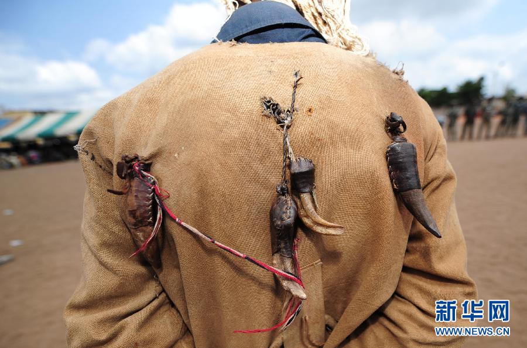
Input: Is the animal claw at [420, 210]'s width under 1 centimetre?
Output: No.
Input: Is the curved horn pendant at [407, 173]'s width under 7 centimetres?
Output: Yes.
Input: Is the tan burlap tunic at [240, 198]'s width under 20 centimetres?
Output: No.
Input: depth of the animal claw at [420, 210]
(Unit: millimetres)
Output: 472 millimetres.
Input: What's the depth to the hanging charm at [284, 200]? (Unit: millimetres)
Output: 451 millimetres.
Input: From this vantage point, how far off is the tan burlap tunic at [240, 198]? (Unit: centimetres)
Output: 46.7 centimetres.
